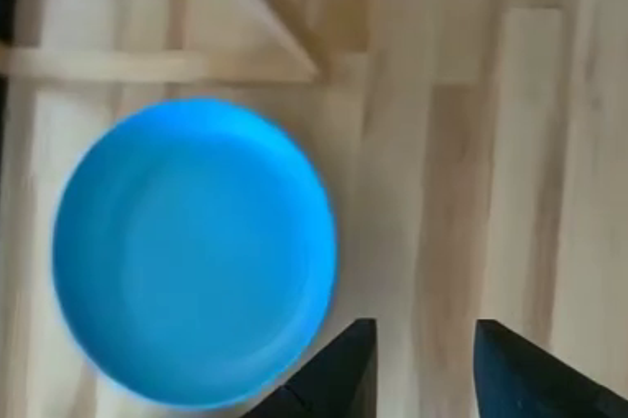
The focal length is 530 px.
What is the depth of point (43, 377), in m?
0.390
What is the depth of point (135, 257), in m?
0.374
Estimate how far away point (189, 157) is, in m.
0.365
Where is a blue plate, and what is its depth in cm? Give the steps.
Location: (194, 254)
Opposite edges: (193, 99), (193, 407)
Size in pixels = 407 − 99 = 308 px
True size ≈ 19.8 cm
Distance from the camera = focal length × true size ÷ size in pixels = 530 × 19.8 ÷ 308 = 34.1 cm
